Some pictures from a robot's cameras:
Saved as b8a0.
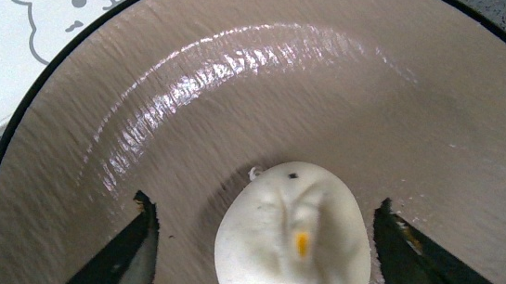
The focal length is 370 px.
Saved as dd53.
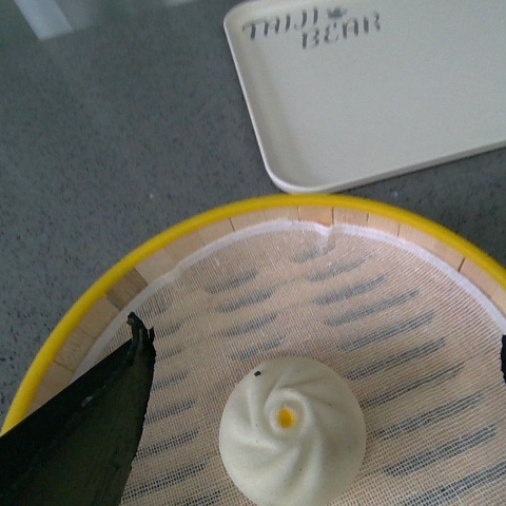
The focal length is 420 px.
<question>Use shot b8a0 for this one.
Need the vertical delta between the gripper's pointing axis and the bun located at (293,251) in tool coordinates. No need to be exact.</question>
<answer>2 centimeters down</answer>
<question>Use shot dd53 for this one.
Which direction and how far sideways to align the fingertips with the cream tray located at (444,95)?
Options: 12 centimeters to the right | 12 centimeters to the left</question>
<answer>12 centimeters to the right</answer>
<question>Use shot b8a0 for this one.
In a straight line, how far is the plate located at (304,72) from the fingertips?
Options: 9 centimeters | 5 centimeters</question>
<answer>9 centimeters</answer>
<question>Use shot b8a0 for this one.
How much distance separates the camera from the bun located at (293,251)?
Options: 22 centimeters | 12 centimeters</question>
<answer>12 centimeters</answer>
